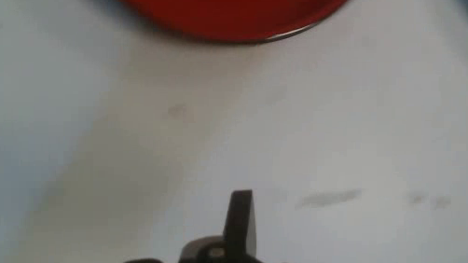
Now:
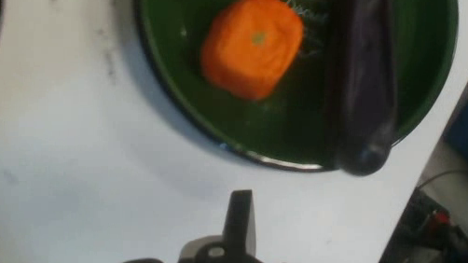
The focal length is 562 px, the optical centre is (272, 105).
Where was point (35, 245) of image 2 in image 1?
[377, 89]
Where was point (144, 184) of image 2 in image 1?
[448, 58]
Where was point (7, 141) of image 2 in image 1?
[363, 11]
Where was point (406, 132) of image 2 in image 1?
out of view
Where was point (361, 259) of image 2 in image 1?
out of view
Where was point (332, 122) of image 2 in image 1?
out of view
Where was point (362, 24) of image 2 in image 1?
out of view
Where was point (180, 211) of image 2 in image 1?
out of view
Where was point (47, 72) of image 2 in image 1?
out of view
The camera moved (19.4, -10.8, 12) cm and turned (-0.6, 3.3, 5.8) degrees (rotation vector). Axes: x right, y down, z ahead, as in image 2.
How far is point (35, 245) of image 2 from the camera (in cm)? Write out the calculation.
Same point in image 1: (377, 89)
Lens distortion: small
Corrected for the turn = (377, 89) rotated by (0.6, -3.3, -5.8) degrees = (341, 74)
Parallax in x = 341 − 35 = 306 px
Pixels from centre = 341 − 272 = 69 px
Depth = (focal length × move right − pixels from centre × move ahead) ÷ parallax = (562 × 19.4 − 69 × 12) ÷ 306 = (10902.8 − 828) ÷ 306 = 10074.8 ÷ 306 = 32.9 cm
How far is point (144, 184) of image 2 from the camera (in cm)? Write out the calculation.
Same point in image 1: (448, 58)
Lens distortion: small
Corrected for the turn = (448, 58) rotated by (0.6, -3.3, -5.8) degrees = (407, 37)
Parallax in x = 407 − 144 = 263 px
Pixels from centre = 407 − 272 = 135 px
Depth = (focal length × move right − pixels from centre × move ahead) ÷ parallax = (562 × 19.4 − 135 × 12) ÷ 263 = (10902.8 − 1620) ÷ 263 = 9282.8 ÷ 263 = 35.3 cm
